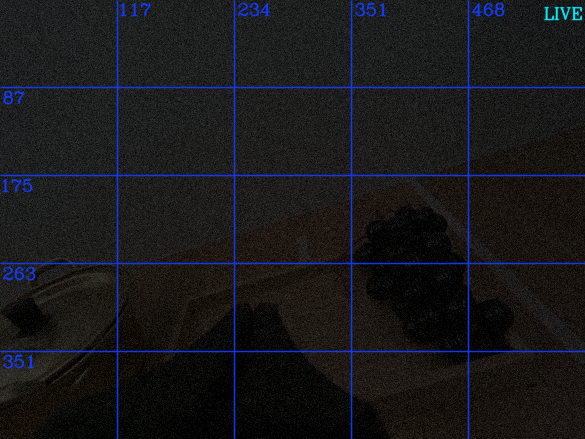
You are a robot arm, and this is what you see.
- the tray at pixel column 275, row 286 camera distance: 358 mm
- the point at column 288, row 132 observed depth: 443 mm
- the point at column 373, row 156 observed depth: 467 mm
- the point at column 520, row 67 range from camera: 427 mm
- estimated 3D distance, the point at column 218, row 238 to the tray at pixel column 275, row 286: 180 mm
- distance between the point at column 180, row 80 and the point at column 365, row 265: 293 mm
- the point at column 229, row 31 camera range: 385 mm
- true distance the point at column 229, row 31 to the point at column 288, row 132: 129 mm
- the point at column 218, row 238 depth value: 509 mm
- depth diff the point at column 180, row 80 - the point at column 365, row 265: 86 mm
